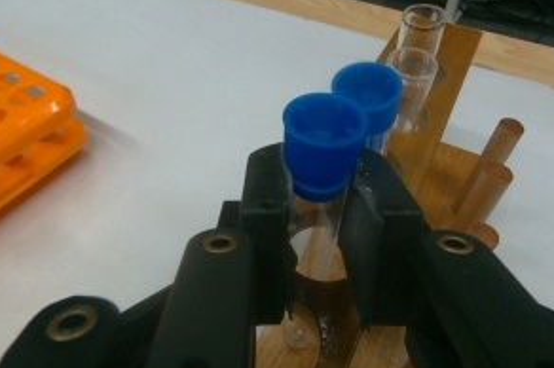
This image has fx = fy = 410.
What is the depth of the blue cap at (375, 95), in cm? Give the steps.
Actual size ≈ 1.4 cm
Endpoints: (351, 64), (394, 119)
Size in pixels = sqrt((394 - 351)^2 + (119 - 64)^2) = 70 px
Depth = focal length * actual size / size in pixels = 410 * 1.4 / 70 = 8.2 cm
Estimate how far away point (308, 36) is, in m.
0.35
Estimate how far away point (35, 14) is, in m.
0.38
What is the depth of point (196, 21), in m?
0.36
